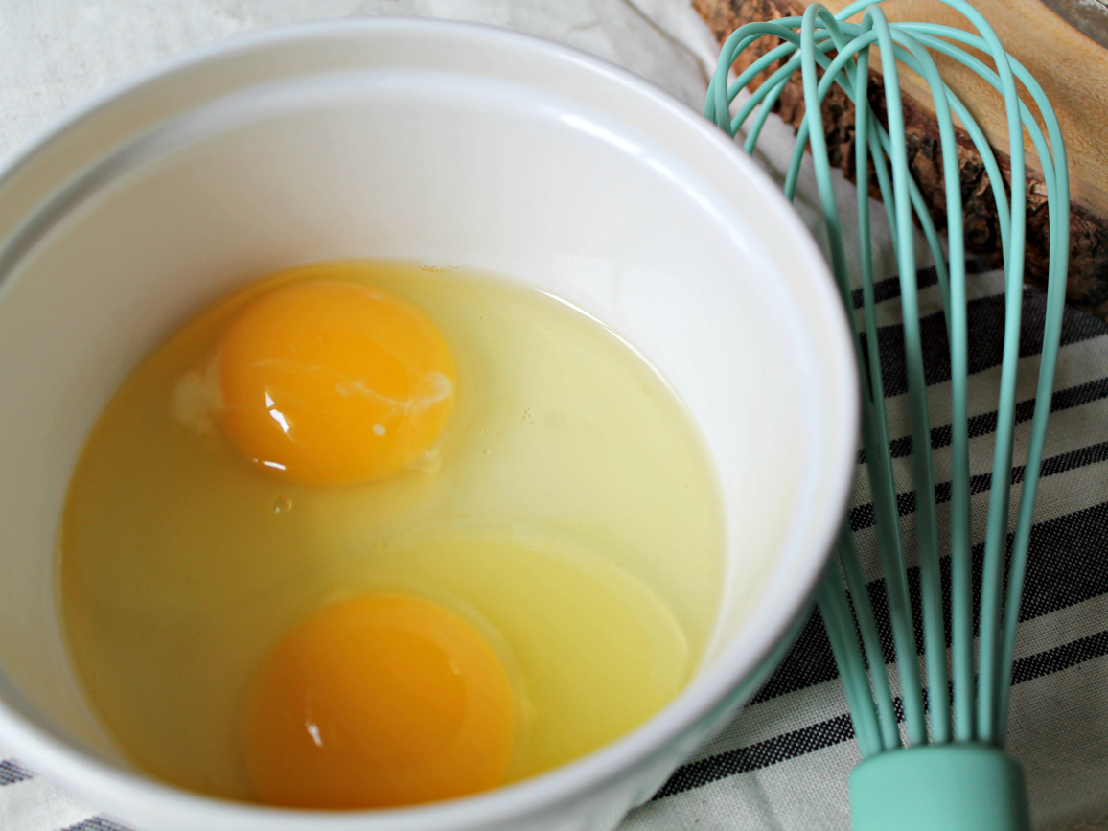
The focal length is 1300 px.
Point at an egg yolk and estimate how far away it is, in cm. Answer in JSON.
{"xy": [379, 709], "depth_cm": 19.4}
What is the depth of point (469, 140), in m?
0.214
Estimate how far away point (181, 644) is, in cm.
20.2
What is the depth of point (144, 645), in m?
0.201
